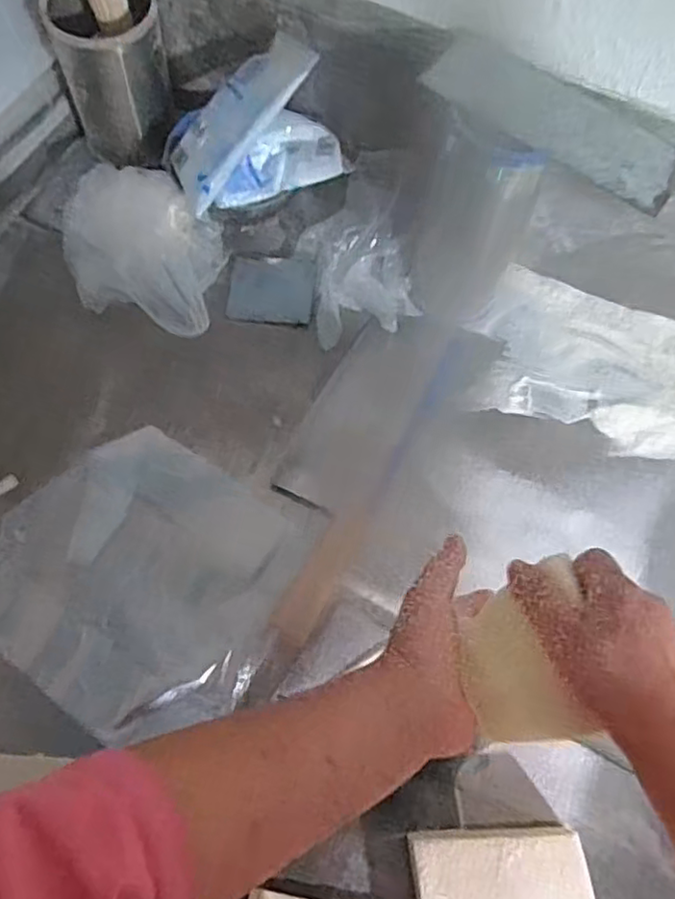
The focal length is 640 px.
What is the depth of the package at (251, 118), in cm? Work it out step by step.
Endpoints: (180, 187), (334, 135)
Real size ≈ 14.9 cm
Size in the image = √((334 - 180)² + (187 - 135)²) = 163 px
Distance = focal length × real size / size in the image = 640 × 14.9 / 163 = 58.5 cm
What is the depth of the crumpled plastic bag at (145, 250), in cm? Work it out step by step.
Endpoints: (163, 171), (164, 330)
Real size ≈ 15.5 cm
Size in the image = √((164 - 163)² + (330 - 171)²) = 159 px
Distance = focal length × real size / size in the image = 640 × 15.5 / 159 = 62.4 cm
